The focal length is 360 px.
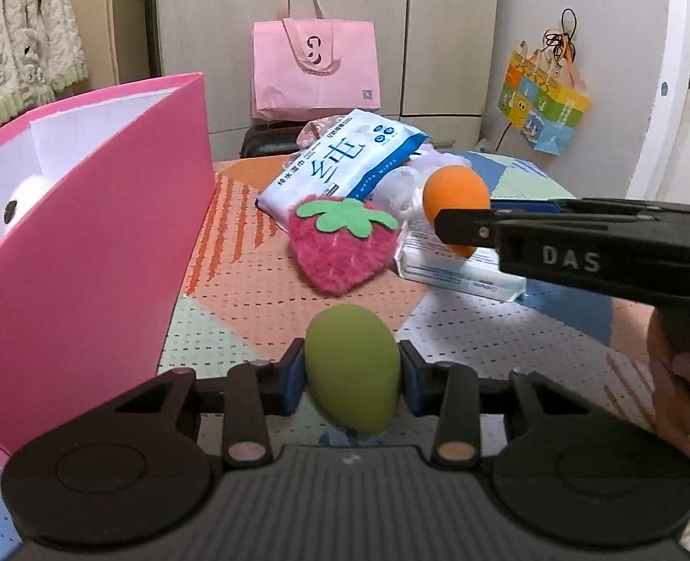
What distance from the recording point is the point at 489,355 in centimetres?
17.6

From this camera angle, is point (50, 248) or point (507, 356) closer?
point (50, 248)

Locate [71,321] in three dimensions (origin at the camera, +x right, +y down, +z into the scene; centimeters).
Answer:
(-8.9, 1.4, 9.1)

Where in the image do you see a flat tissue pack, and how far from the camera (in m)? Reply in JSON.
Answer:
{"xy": [459, 270], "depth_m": 0.206}

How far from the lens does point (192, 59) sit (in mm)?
740

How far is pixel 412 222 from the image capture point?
0.767 feet

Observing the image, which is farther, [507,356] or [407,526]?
[507,356]

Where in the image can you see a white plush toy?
[23,198]

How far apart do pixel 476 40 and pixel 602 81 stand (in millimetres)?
483

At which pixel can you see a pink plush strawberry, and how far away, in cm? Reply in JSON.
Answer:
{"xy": [339, 246], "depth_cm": 19.3}

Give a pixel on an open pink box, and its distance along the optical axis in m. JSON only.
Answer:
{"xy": [86, 237], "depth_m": 0.101}

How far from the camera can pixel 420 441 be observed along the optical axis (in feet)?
0.460

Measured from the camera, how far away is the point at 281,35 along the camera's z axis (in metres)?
0.716

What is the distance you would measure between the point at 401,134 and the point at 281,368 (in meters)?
0.190

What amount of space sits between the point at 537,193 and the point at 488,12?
0.988 m

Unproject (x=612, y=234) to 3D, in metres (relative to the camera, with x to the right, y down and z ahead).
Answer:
(0.077, -0.012, 0.081)

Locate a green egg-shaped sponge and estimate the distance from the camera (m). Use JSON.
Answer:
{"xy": [352, 366], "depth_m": 0.130}

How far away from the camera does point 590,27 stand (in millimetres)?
571

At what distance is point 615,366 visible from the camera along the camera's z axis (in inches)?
6.43

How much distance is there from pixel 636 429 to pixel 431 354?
0.407 ft

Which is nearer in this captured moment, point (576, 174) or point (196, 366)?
point (196, 366)

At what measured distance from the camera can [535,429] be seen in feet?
0.207
